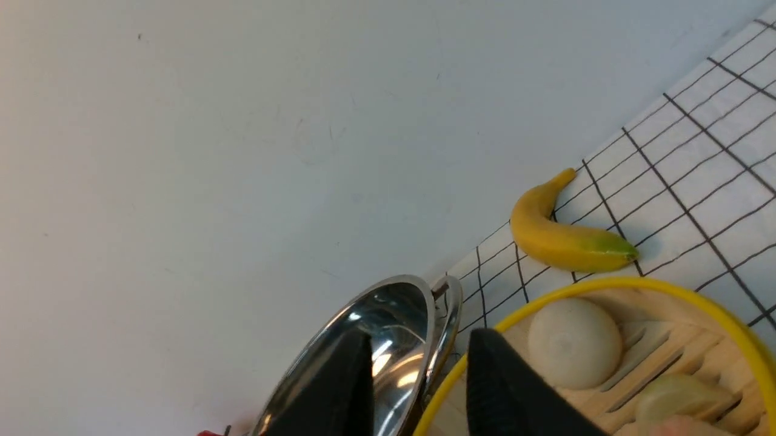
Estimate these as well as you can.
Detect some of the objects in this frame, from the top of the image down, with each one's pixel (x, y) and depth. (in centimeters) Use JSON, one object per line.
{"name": "yellow banana", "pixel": [566, 247], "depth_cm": 41.7}
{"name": "stainless steel bowl", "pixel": [412, 327], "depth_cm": 51.7}
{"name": "yellow-rimmed basket", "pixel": [666, 327], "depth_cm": 30.0}
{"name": "round beige food", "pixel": [573, 343], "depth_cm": 29.8}
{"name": "pale yellow food", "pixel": [668, 396], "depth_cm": 25.5}

